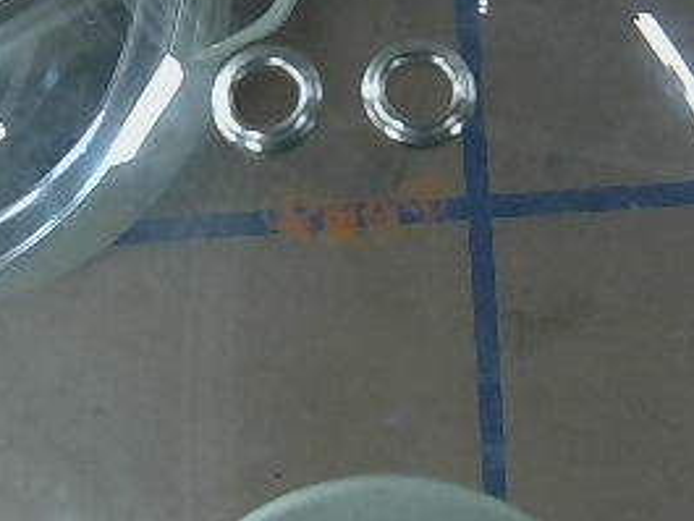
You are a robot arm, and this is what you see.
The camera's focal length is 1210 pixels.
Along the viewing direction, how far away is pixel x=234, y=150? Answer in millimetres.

Close to 267 millimetres.

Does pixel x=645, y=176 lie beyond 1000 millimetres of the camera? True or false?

false

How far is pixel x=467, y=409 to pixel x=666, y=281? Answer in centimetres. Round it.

Approximately 11 centimetres.

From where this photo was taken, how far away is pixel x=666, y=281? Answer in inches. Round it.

It's about 19 inches away.

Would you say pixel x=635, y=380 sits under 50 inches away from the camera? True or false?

true

